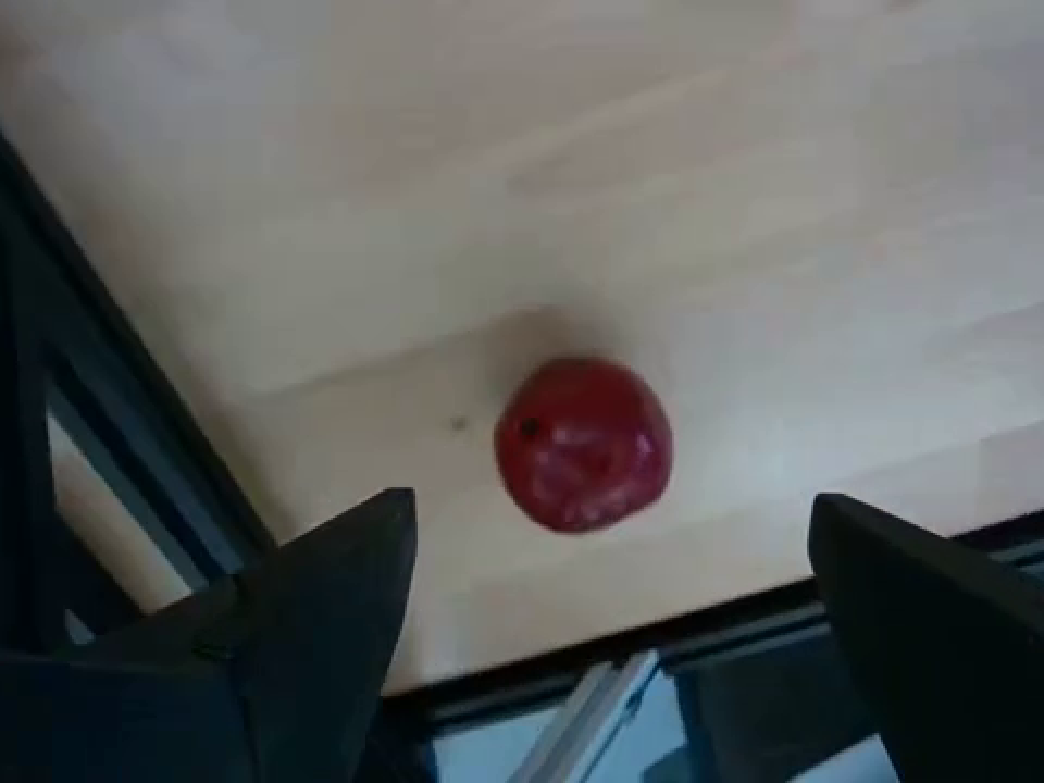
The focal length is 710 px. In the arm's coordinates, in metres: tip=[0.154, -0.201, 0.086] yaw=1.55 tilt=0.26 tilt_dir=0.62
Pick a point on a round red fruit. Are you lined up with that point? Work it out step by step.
Round red fruit: at (583, 444)
Going straight down, the gripper lands at: (525, 281)
Offset right in the image ≈ 0.009 m
Offset up in the image ≈ -0.028 m
Image right, in the arm's axes = (cos(yaw), sin(yaw)) = (cos(1.55), sin(1.55)) = (0.021, 1.000)
Image up, in the arm's axes = (-sin(yaw), cos(yaw)) = (-1.000, 0.021)
Move = offset right * image right + offset up * image up = 0.009 * (0.021, 1.000) + (-0.028) * (-1.000, 0.021) = (0.028, 0.008) m
Target = tip + move = (0.154, -0.201) + (0.028, 0.008) = (0.182, -0.193) m
Distance to move = sqrt(0.028^2 + 0.008^2) = 0.029 m
Lined up (within 0.02 m)? 0.029 >= 0.02, so no
